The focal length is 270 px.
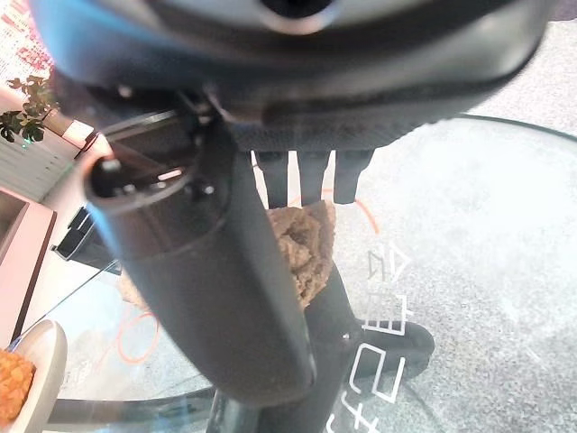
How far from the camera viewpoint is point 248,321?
0.216 ft

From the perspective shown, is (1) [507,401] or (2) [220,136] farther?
(1) [507,401]

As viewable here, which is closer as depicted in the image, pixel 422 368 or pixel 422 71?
pixel 422 71

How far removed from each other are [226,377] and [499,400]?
457 mm

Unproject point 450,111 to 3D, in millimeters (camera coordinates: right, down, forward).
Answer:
(32, -23, 54)

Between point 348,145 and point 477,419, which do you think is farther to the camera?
point 477,419

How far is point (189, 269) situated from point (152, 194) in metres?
0.017

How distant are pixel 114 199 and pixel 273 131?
35mm

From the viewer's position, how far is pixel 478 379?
0.381 m

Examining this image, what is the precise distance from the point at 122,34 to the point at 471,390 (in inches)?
20.19

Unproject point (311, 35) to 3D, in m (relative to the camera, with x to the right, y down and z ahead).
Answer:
(0.004, -0.029, 0.042)

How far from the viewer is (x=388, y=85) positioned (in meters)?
0.048

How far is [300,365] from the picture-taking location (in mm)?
79

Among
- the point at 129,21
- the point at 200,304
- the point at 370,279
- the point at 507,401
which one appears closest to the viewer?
the point at 129,21

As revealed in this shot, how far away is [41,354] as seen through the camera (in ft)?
1.061

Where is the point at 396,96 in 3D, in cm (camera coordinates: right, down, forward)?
(2.0, -2.4, 5.0)

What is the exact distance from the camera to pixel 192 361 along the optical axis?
7.1 centimetres

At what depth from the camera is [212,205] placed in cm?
5.3

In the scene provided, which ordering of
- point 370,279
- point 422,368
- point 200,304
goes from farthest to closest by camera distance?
point 422,368 → point 370,279 → point 200,304

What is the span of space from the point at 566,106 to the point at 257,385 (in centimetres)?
68.4

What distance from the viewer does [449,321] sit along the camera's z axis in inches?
16.98

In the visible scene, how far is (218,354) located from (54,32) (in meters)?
0.070

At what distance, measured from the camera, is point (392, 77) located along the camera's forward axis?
0.152ft
